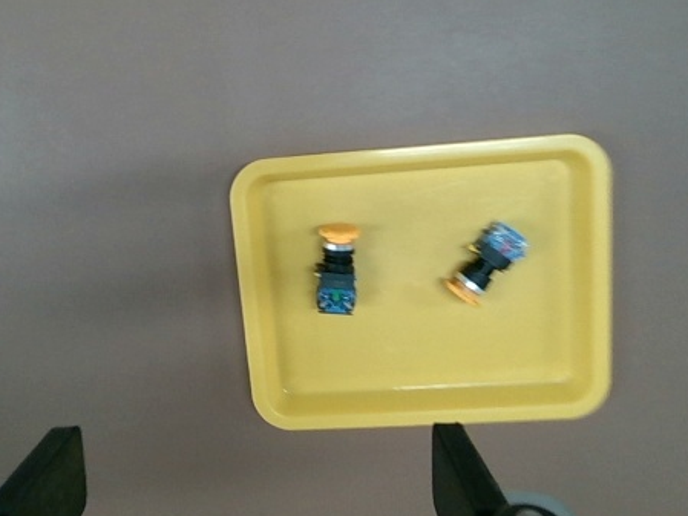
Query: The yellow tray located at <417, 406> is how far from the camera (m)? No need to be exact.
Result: 0.58 m.
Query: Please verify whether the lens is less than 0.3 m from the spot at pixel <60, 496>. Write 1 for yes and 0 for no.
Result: 1
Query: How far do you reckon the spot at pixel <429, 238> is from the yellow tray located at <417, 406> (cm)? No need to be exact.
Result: 16 cm.
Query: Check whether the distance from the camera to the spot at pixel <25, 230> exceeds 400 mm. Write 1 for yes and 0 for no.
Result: 1
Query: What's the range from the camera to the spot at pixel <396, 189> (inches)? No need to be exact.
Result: 22 in.
